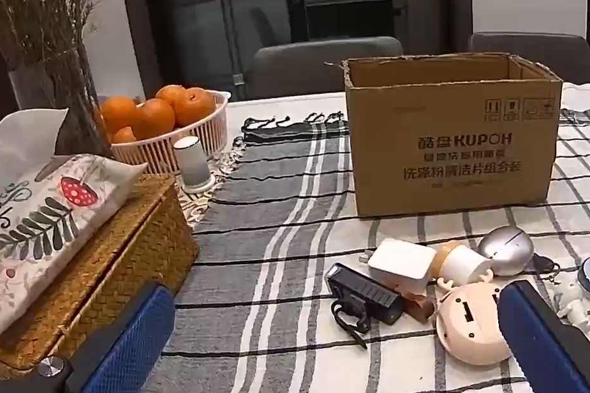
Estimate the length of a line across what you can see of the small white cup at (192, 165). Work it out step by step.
Physical span ≈ 8.1 cm
Opposite edges: (185, 136), (200, 191)
Span in the image = √((200 − 185)² + (191 − 136)²) = 57 px
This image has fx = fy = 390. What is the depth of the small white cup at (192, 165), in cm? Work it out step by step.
Depth = focal length × physical span / span in the image = 390 × 8.1 / 57 = 55.4 cm
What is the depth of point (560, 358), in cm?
7.1
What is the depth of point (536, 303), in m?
0.09
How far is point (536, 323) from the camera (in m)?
0.08
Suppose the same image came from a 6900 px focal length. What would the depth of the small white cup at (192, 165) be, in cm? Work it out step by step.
Depth = focal length × physical span / span in the image = 6900 × 8.1 / 57 = 980.5 cm
